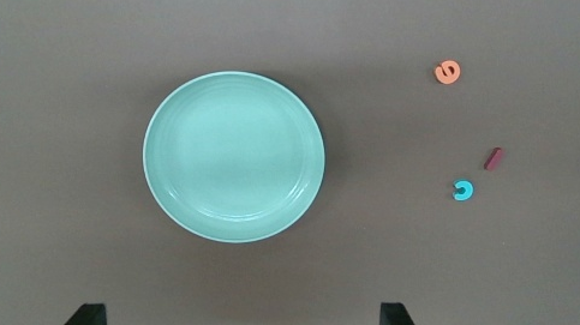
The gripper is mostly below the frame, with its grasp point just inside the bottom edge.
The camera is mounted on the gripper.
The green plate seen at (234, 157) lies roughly 0.369 m from the fingertips.
